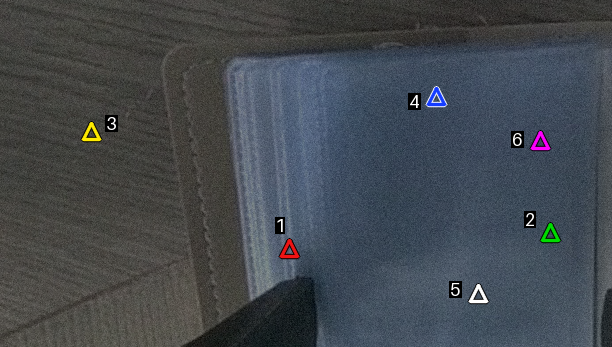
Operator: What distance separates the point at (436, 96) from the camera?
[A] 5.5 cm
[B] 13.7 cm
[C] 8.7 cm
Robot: [B] 13.7 cm
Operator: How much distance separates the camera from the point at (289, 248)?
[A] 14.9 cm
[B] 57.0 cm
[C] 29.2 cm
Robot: [A] 14.9 cm
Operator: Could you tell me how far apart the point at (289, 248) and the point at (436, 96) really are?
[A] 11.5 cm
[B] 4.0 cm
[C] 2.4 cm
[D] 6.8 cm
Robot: [B] 4.0 cm
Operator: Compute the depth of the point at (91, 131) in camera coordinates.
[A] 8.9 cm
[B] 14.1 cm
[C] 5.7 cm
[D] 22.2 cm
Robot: [D] 22.2 cm
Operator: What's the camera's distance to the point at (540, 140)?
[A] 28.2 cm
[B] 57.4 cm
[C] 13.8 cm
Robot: [C] 13.8 cm
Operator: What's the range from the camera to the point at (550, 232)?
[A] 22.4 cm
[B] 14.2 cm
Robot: [B] 14.2 cm
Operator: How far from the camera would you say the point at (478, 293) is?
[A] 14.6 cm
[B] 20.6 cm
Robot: [A] 14.6 cm
